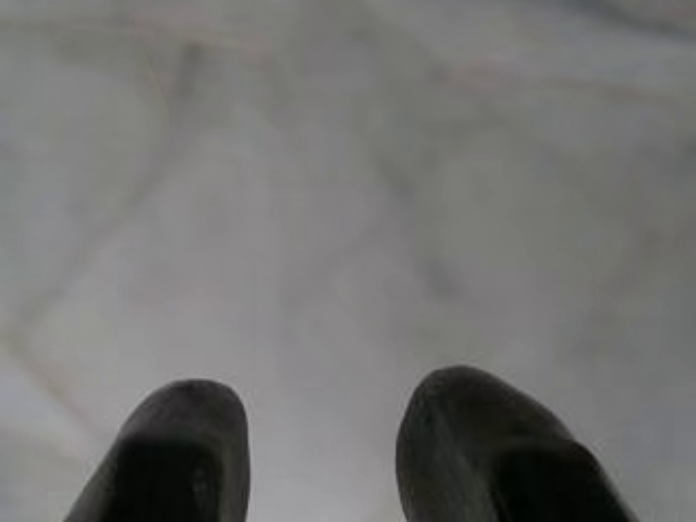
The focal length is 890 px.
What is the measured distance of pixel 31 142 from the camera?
768 mm

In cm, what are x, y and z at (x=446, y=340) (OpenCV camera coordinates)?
(7.1, 5.8, 64.9)

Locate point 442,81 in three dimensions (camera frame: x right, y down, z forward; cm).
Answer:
(6.9, -13.3, 69.2)

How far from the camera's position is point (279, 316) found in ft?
2.227

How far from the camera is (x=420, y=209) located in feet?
2.185

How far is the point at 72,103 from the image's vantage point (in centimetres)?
77.1

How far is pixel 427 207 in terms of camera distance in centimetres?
66.6

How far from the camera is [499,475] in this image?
69 mm

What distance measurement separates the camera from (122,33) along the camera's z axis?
0.777 meters

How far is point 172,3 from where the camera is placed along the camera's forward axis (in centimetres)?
77.7

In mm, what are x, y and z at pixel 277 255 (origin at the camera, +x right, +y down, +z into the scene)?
(-55, -3, 692)

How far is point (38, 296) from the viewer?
0.740 metres
